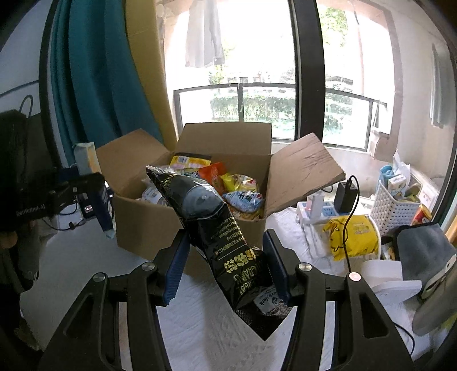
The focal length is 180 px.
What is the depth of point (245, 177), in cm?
38.7
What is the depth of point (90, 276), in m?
0.25
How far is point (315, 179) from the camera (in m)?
0.21
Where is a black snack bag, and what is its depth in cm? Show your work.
Position in the image: (208, 225)
Endpoints: (202, 255), (240, 231)
Apparent size = √((240 - 202)² + (255 - 231)²) = 45 px
Real size ≈ 2.8 cm
Distance from the camera = focal length × real size / apparent size = 180 × 2.8 / 45 = 11.2 cm
